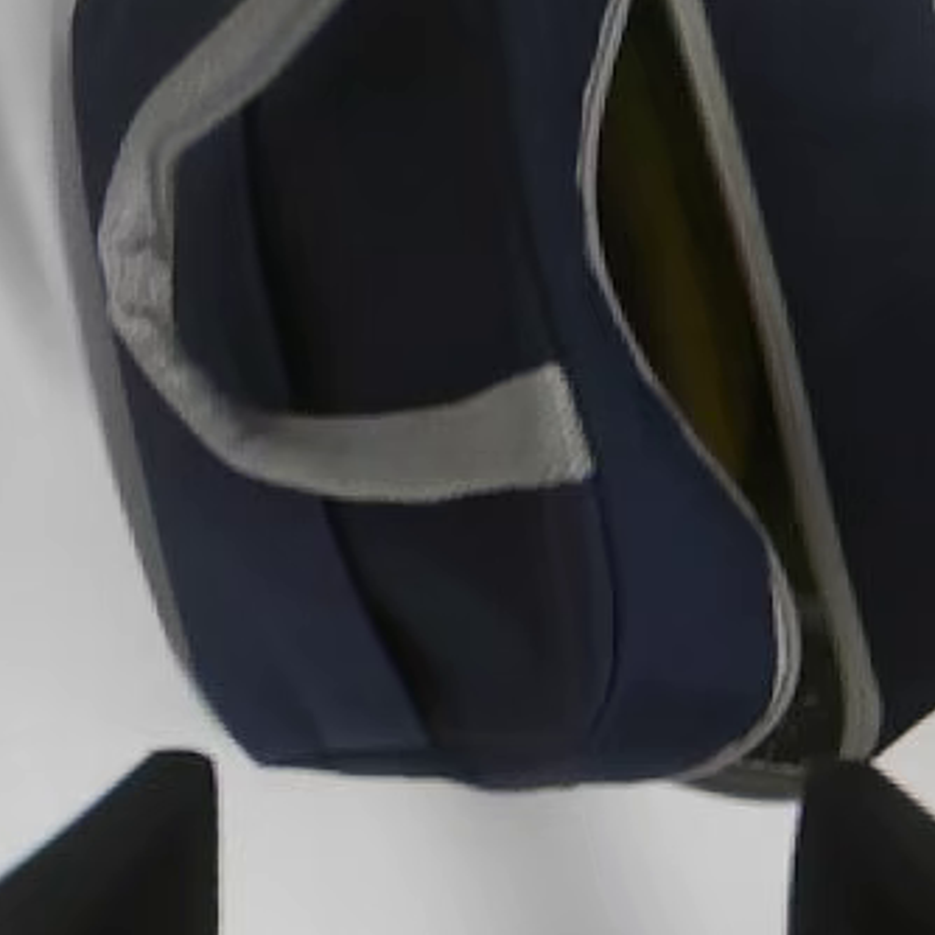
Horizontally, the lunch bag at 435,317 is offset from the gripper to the left.
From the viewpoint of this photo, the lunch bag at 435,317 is 23.6 cm away.
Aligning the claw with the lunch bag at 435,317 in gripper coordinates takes 1.3 cm to the left and 2.1 cm up.
